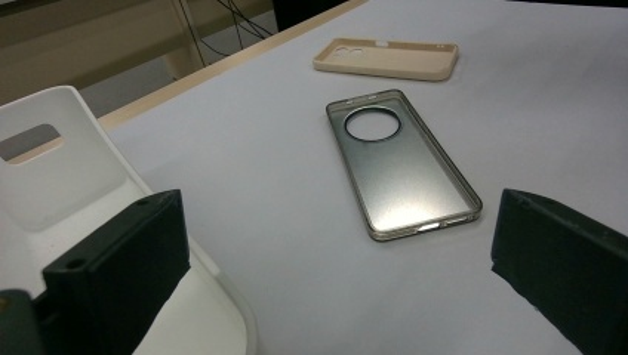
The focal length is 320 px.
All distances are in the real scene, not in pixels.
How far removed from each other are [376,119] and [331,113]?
0.049 metres

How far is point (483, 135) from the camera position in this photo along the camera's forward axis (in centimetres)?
28.3

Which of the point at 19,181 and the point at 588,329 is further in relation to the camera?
the point at 19,181

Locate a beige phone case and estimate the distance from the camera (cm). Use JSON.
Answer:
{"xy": [388, 58], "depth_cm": 40.7}

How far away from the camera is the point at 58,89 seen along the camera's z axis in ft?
0.782

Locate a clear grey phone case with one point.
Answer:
(400, 164)

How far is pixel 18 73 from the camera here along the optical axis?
48.73 inches

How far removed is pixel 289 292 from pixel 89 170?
208mm

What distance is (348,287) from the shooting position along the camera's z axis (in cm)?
19.6

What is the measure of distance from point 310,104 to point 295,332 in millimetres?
247

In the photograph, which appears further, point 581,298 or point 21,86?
point 21,86

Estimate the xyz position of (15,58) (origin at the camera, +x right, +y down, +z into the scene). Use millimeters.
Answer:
(-1131, -454, 1212)

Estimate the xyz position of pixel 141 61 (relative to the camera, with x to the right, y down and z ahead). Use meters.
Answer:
(-0.804, -0.545, 1.490)

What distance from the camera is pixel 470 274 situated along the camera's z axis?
0.192 metres

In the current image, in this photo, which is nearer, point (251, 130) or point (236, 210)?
point (236, 210)

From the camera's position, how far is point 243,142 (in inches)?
12.74

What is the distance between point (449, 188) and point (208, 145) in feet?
0.756

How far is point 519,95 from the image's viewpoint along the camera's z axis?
318 millimetres

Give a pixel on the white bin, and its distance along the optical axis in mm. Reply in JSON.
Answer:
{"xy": [67, 173], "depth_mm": 266}

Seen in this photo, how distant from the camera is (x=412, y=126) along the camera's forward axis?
304 mm
